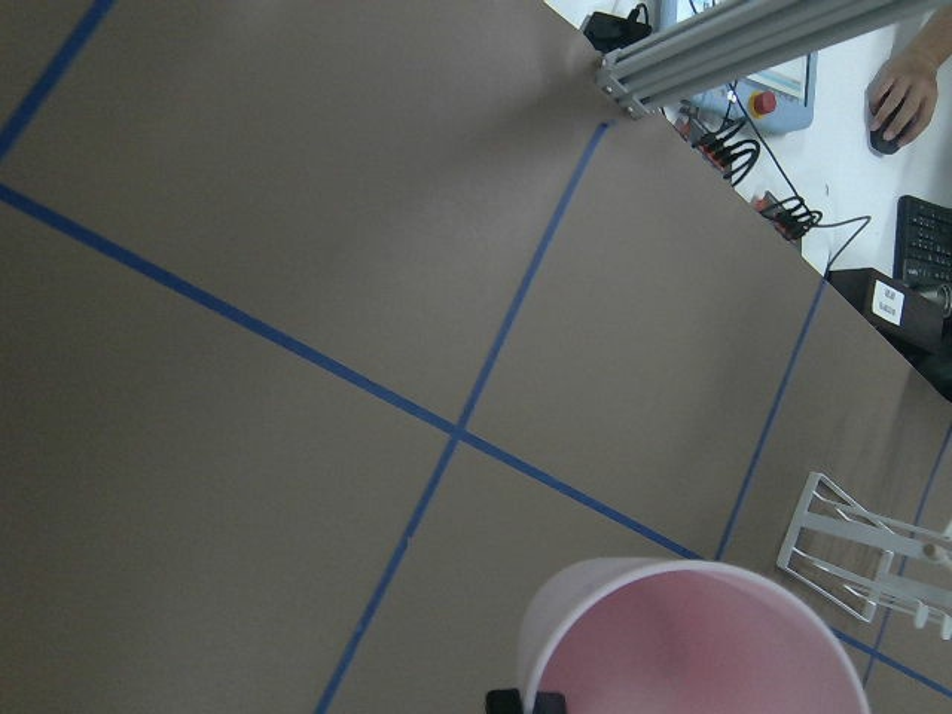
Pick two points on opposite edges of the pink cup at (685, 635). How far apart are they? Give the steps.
True size ≈ 10.3 cm
Edge pixels: (519, 635), (832, 635)
Size in pixels = 832 - 519 = 313 px
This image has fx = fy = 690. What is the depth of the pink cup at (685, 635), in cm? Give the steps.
Depth = focal length × true size / size in pixels = 690 × 10.3 / 313 = 22.7 cm
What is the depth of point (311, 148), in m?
0.543
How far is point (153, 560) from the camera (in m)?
0.495
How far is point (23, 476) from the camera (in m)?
0.453
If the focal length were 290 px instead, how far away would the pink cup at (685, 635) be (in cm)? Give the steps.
Depth = focal length × true size / size in pixels = 290 × 10.3 / 313 = 9.5 cm
